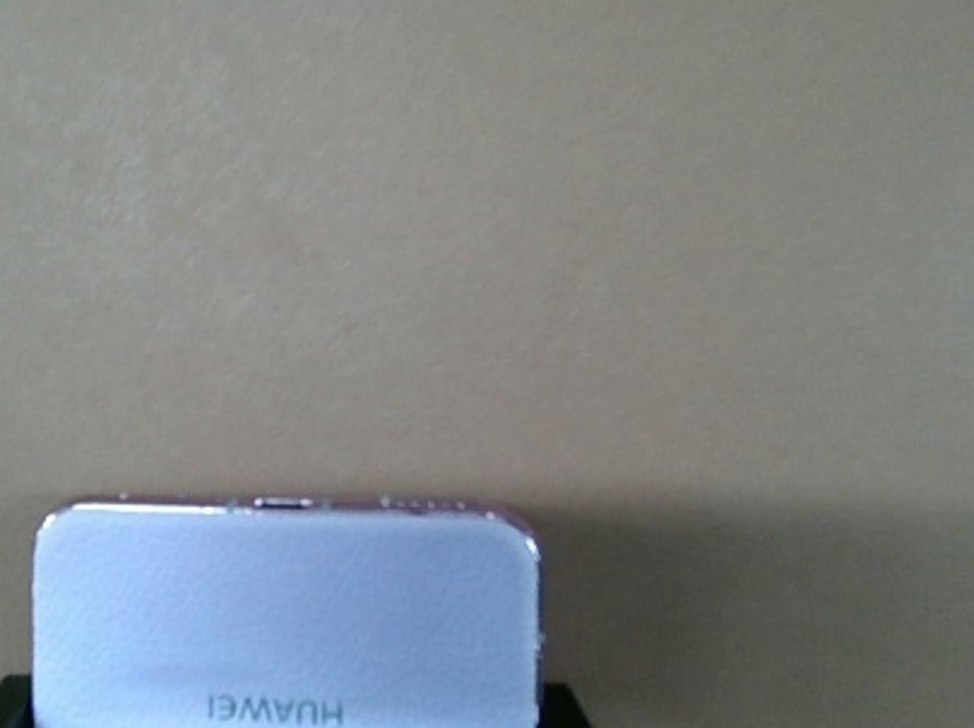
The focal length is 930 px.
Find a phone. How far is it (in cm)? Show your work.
Position in the image: (284, 702)
Edge pixels: (34, 723), (535, 723)
Apparent size = 535 - 34 = 501 px
Physical size ≈ 7.1 cm
Distance = focal length · physical size / apparent size = 930 · 7.1 / 501 = 13.2 cm
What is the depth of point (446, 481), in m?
0.152
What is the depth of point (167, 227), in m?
0.154
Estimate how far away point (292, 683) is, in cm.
13.1
